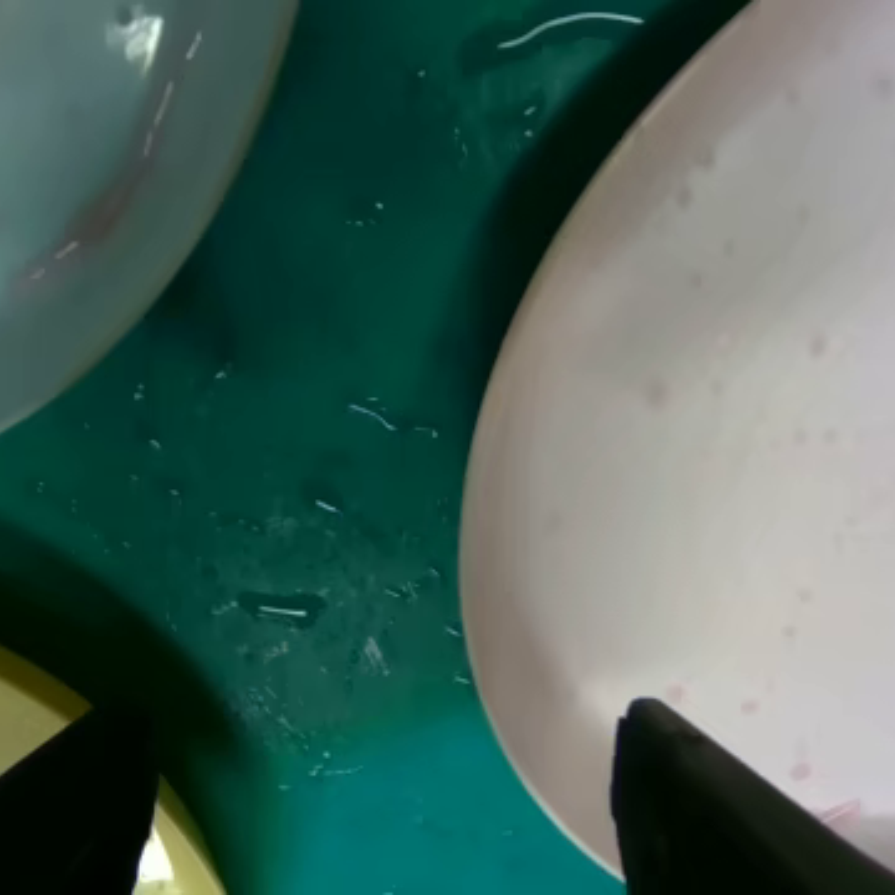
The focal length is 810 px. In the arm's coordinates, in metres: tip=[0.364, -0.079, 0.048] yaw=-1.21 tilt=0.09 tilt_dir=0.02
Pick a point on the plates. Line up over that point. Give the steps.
Plates: at (831, 374)
Where the gripper would land: (372, 535)
Gap right in the image ≈ 0.075 m
Gap up in the image ≈ 0.031 m
Image right, in the arm's axes = (cos(yaw), sin(yaw)) = (cos(-1.21), sin(-1.21)) = (0.353, -0.936)
Image up, in the arm's axes = (-sin(yaw), cos(yaw)) = (0.936, 0.353)
Move = gap right * image right + gap up * image up = 0.075 * (0.353, -0.936) + 0.031 * (0.936, 0.353) = (0.055, -0.059) m
Goal = tip + move = (0.364, -0.079) + (0.055, -0.059) = (0.419, -0.138) m
Distance to move = sqrt(0.055^2 + (-0.059)^2) = 0.081 m
Already lined up (within 0.02 m)? 0.081 >= 0.02, so no
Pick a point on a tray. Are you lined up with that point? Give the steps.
Tray: at (309, 448)
Where the gripper would land: (372, 535)
Gap right in the image ≈ -0.011 m
Gap up in the image ≈ 0.017 m
Image right, in the arm's axes = (cos(yaw), sin(yaw)) = (cos(-1.21), sin(-1.21)) = (0.353, -0.936)
Image up, in the arm's axes = (-sin(yaw), cos(yaw)) = (0.936, 0.353)
Move = gap right * image right + gap up * image up = -0.011 * (0.353, -0.936) + 0.017 * (0.936, 0.353) = (0.012, 0.016) m
Goal = tip + move = (0.364, -0.079) + (0.012, 0.016) = (0.376, -0.063) m
Distance to move = sqrt(0.012^2 + 0.016^2) = 0.02000 m
Lined up (within 0.02 m)? 0.02000 >= 0.02, so no
